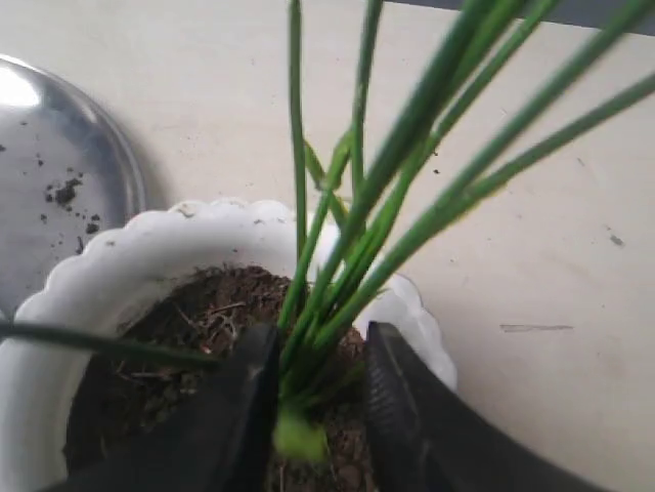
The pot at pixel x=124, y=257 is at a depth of 152 millimetres.
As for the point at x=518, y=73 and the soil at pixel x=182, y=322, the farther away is the point at x=518, y=73.
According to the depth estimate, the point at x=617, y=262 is 307 millimetres from the camera.
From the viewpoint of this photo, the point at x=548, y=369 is 254 millimetres away.
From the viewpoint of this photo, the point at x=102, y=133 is 280 millimetres away.
